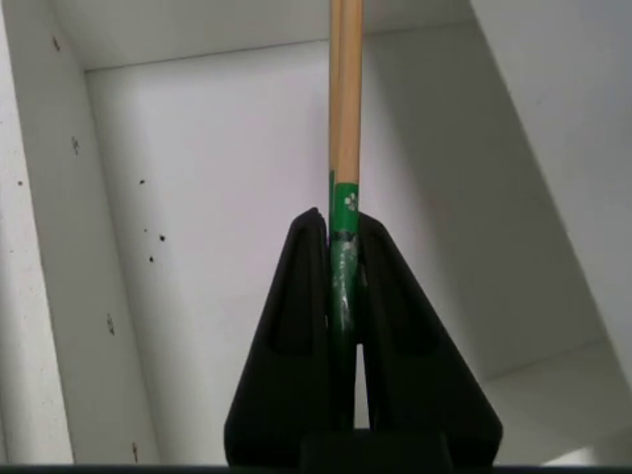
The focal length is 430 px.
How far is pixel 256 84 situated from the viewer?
304 millimetres

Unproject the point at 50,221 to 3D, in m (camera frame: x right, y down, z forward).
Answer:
(-0.103, -0.006, 0.162)

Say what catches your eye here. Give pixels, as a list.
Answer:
- green band (345, 208)

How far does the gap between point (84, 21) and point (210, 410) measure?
0.798 ft

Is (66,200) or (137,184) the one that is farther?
(137,184)

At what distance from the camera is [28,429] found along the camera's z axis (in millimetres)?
127

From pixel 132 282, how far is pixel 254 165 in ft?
0.363

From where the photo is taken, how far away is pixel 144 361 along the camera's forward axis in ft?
0.848

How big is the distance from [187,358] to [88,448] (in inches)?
4.56

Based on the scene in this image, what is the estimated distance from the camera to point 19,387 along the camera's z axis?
129mm

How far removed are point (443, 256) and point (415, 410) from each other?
0.242 m

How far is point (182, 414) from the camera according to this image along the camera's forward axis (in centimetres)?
25.3

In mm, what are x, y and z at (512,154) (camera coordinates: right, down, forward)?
(148, -62, 327)

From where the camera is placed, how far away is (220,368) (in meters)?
0.260

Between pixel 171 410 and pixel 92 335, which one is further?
pixel 171 410

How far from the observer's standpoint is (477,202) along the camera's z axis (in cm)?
31.4

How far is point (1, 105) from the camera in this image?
0.501 feet

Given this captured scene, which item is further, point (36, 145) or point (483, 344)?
point (483, 344)
